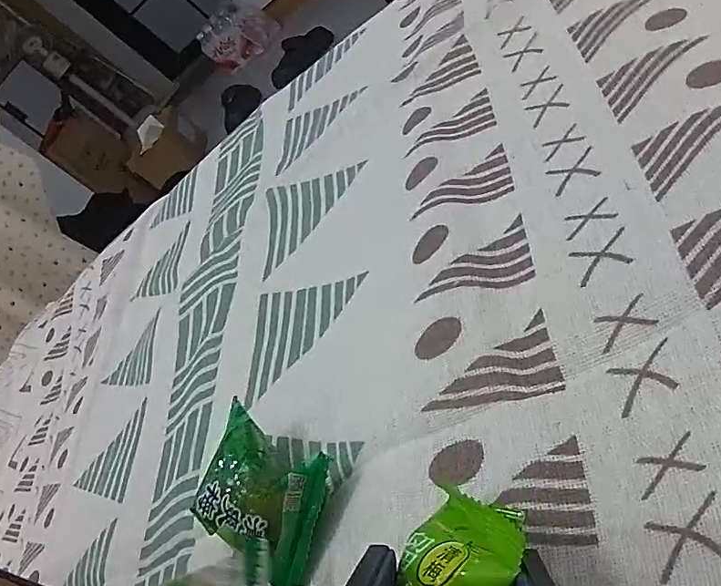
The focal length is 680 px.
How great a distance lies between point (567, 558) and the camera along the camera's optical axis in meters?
0.151

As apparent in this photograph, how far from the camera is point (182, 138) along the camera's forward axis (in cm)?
210.8

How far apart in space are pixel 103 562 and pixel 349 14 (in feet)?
6.483

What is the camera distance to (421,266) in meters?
0.256

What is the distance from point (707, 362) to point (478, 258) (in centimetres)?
9.9

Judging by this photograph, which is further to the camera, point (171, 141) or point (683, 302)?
point (171, 141)

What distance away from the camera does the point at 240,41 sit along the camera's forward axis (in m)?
2.407

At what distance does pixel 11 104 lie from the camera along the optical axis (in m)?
2.573

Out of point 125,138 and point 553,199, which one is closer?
point 553,199

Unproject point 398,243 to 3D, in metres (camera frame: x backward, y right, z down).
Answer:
(-0.276, 0.015, -0.020)

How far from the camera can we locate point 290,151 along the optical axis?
1.393ft

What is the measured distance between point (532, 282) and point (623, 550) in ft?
0.309

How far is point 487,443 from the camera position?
0.189 metres

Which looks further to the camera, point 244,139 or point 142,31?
point 142,31

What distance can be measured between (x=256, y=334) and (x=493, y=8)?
0.208 m

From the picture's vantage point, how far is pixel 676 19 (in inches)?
9.03

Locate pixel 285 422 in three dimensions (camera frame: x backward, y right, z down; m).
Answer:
(-0.265, -0.030, 0.050)
